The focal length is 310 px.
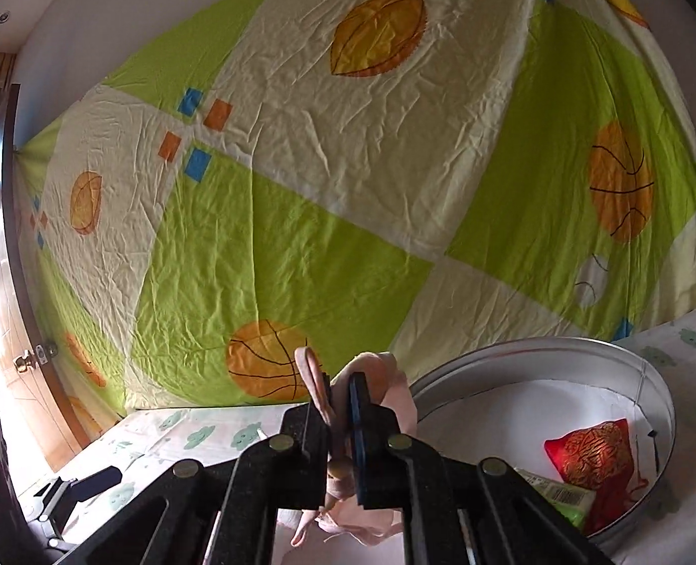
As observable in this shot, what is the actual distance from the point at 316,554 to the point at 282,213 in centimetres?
35.5

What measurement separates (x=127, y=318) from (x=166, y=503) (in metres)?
0.53

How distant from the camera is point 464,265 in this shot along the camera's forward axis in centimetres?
35.3

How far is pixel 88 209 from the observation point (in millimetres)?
412

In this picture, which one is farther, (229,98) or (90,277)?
(90,277)

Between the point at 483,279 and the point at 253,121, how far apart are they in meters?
0.34

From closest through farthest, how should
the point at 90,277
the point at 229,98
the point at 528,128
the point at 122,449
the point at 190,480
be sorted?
the point at 190,480, the point at 528,128, the point at 229,98, the point at 122,449, the point at 90,277

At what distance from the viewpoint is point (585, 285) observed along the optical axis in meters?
0.32

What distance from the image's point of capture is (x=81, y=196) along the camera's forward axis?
0.41m

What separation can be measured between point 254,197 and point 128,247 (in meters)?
0.25

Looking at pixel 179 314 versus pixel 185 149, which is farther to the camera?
pixel 179 314

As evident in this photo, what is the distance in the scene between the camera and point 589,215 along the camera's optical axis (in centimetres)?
30.1

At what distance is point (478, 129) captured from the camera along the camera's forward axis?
0.966 ft

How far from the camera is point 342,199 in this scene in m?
0.34

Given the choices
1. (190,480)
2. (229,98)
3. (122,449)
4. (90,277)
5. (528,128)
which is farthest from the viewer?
(90,277)

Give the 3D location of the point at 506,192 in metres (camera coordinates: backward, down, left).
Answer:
(-0.319, -0.108, -0.186)

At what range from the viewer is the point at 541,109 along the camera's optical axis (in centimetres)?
28.1

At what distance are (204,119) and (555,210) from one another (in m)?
0.47

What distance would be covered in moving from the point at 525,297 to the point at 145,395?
710 mm

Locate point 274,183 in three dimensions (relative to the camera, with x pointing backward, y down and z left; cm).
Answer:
(-34.6, -11.9, 8.6)

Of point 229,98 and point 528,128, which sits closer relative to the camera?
point 528,128

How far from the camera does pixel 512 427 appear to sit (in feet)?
0.85

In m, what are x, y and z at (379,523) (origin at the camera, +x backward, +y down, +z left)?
(-0.124, 0.124, -0.018)
